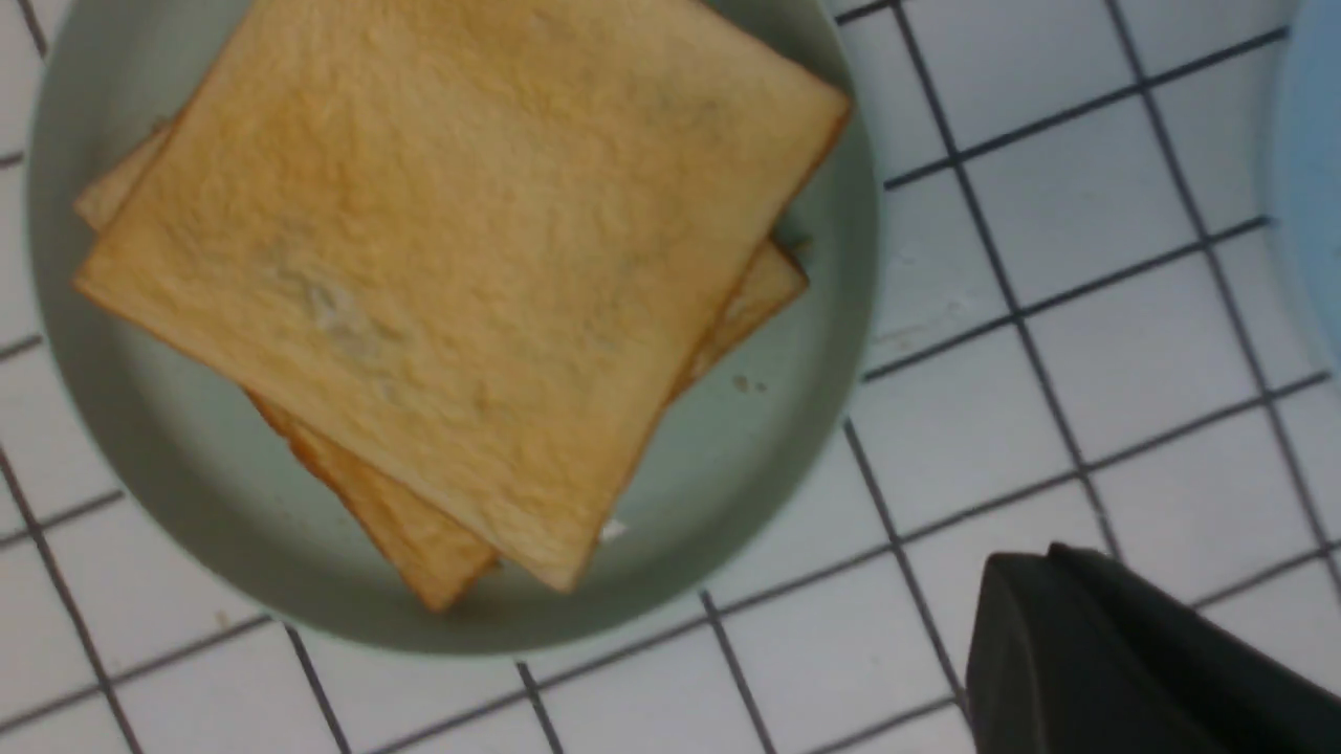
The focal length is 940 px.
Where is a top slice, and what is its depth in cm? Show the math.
Location: (467, 186)
Edges: (226, 46), (698, 340)
Size in the image = √((698 − 226)² + (340 − 46)²) = 556 px
Real size ≈ 12.8 cm
Depth = focal length × real size ÷ size in the image = 940 × 12.8 ÷ 556 = 21.6 cm
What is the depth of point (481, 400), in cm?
21.8
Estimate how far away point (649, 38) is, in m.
0.22
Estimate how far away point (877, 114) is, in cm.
23.7
